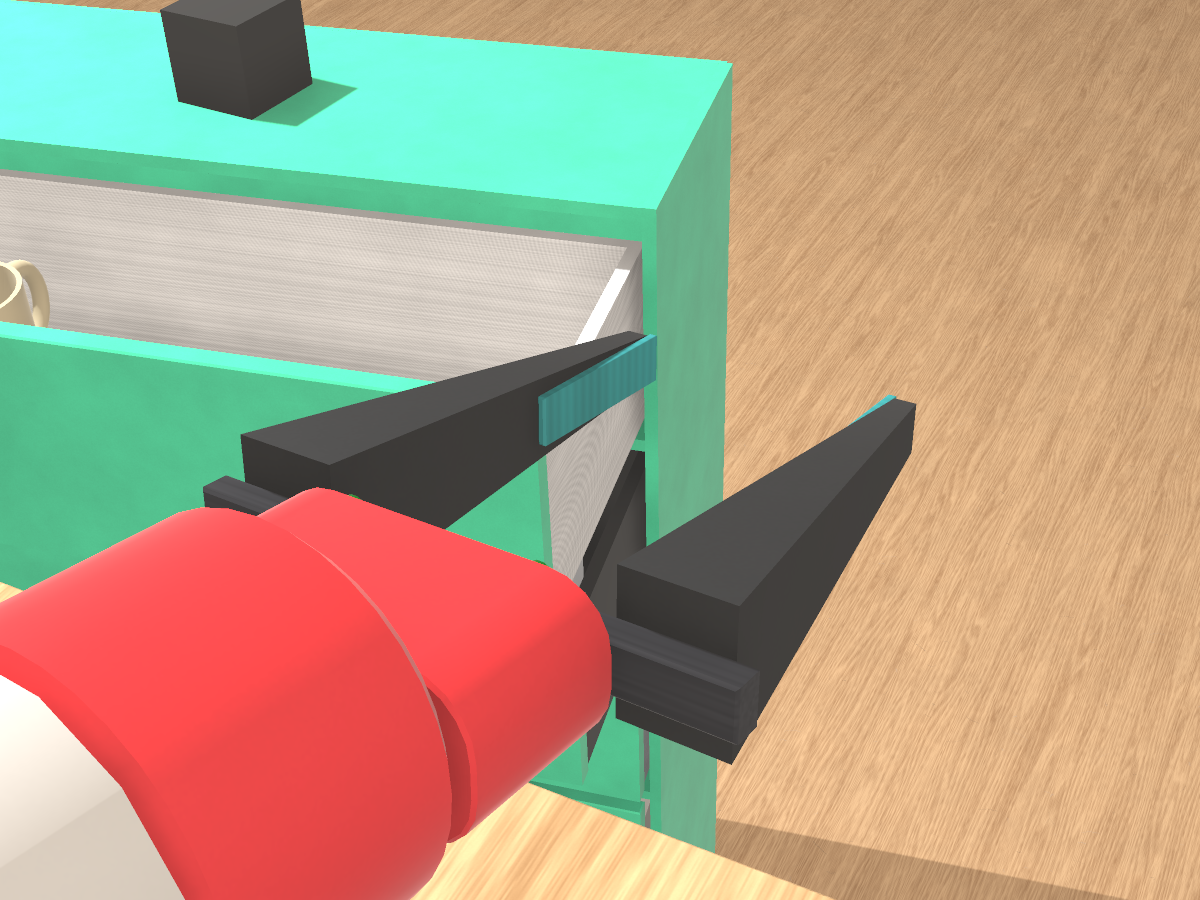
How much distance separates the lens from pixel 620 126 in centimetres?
89.7

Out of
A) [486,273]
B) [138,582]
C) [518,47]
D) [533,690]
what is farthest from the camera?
[518,47]

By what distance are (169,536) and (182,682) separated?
2.7 centimetres

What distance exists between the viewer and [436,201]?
42.41 inches

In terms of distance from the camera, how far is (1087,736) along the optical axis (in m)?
1.519

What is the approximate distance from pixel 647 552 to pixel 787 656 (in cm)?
3.0

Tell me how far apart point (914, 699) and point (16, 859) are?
4.837 ft

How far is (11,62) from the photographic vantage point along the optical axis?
99.5 centimetres

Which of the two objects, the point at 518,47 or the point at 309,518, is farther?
the point at 518,47

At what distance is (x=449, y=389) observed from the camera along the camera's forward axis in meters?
0.278

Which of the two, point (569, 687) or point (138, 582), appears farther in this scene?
point (569, 687)

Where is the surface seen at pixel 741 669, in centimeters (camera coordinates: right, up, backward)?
(1.8, -2.9, -20.9)

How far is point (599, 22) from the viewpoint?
2.970 m

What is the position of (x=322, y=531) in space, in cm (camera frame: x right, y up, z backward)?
(-3.9, -1.1, -22.4)

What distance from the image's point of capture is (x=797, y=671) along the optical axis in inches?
62.96

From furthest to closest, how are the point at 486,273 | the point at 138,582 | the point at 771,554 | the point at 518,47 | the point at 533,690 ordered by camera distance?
the point at 518,47 > the point at 486,273 > the point at 771,554 > the point at 533,690 > the point at 138,582

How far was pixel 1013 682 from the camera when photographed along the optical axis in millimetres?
1578

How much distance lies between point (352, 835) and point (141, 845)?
27 millimetres

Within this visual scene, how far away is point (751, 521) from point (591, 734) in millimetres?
692

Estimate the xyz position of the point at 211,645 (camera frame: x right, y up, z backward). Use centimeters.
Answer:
(-4.2, -2.1, -17.4)

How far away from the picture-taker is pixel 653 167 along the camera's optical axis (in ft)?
2.807

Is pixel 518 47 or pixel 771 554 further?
pixel 518 47

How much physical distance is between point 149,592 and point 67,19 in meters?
0.968
